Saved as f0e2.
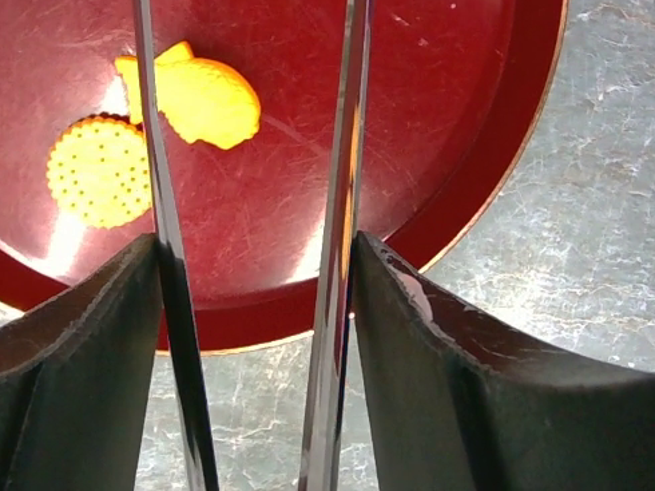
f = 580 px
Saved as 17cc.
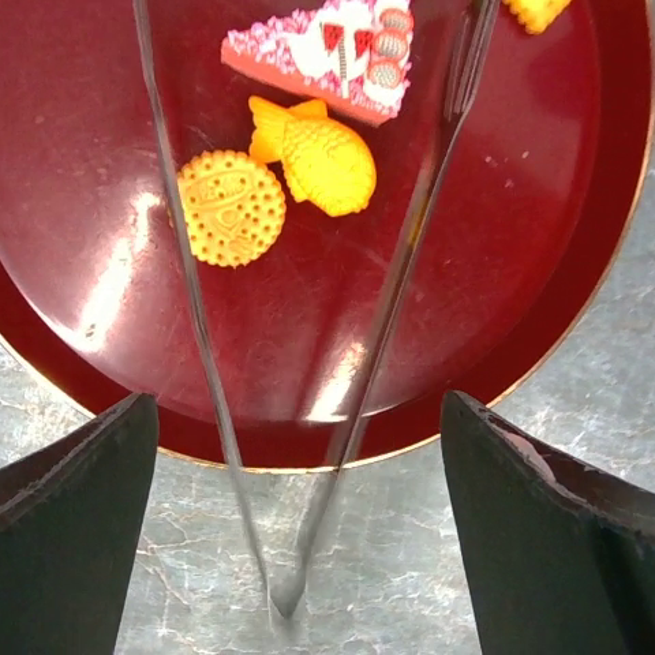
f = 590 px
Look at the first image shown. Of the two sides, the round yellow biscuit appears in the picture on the left.
